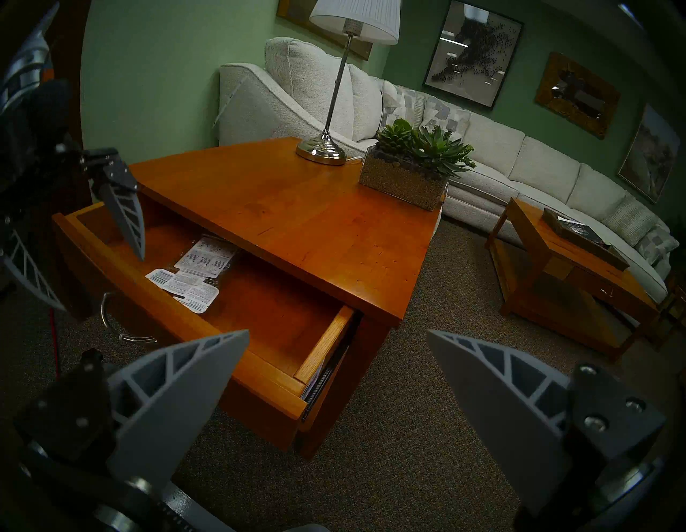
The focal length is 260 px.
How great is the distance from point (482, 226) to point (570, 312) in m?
1.020

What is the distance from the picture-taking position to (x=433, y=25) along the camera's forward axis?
2217 millimetres

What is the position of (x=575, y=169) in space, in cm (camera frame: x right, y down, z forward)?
(239.7, -95.2, 221.2)

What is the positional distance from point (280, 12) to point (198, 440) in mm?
1661

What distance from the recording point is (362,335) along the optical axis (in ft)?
1.126

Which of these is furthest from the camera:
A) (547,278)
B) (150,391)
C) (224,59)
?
(547,278)

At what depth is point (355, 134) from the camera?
5.589 ft

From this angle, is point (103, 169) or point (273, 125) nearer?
point (103, 169)

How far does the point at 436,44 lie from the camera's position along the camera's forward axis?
230.0cm

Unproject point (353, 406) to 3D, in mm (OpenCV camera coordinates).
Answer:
(47, 456, 807)

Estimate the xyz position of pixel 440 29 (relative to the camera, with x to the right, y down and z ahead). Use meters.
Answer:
(1.033, -2.380, 2.215)

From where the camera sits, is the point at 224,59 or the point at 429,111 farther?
the point at 429,111

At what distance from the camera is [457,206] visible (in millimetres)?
2212

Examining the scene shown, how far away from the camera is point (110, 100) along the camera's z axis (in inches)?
23.67

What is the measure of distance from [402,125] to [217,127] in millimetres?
825

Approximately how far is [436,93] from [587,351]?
268.0 cm

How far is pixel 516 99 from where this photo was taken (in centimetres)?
230.9

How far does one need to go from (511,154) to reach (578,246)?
146.3 cm

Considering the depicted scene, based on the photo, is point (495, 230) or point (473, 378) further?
point (495, 230)

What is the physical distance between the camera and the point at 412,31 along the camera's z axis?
91.21 inches

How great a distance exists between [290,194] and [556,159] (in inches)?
118.82

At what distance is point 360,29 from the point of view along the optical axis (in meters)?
0.556

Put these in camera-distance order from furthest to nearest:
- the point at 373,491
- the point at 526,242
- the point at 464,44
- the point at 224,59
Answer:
1. the point at 464,44
2. the point at 526,242
3. the point at 224,59
4. the point at 373,491
